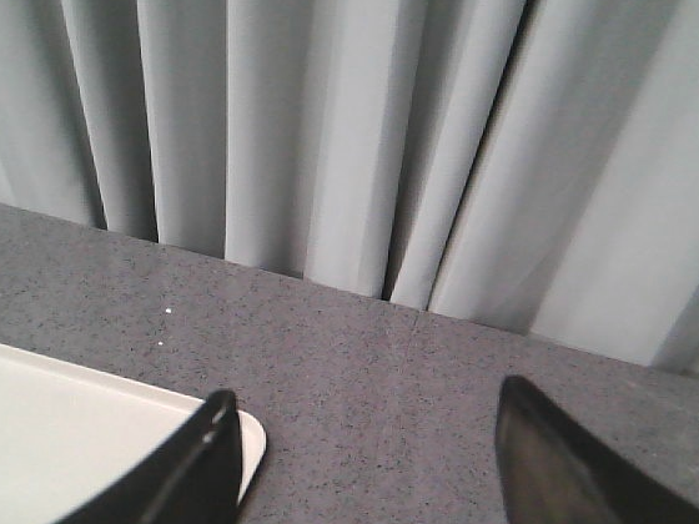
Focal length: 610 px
1. Not the pixel distance, the real one: how far is pixel (397, 70) from pixel (588, 317)? Roughly is fine.
33 cm
2. Not the pixel distance, the real one: how far is pixel (372, 458) from pixel (43, 134)? Roughly is fine.
49 cm
3. Not the pixel distance, the real one: how far is pixel (462, 338) from pixel (635, 5)? Roughly is fine.
34 cm
4. Between pixel (372, 458) and pixel (588, 317), what's closest to the camera?
pixel (372, 458)
5. Let me know the depth of pixel (635, 5). Roughly is fine.
49 cm
6. Which has the larger depth value, pixel (462, 338) or pixel (397, 70)?
pixel (462, 338)
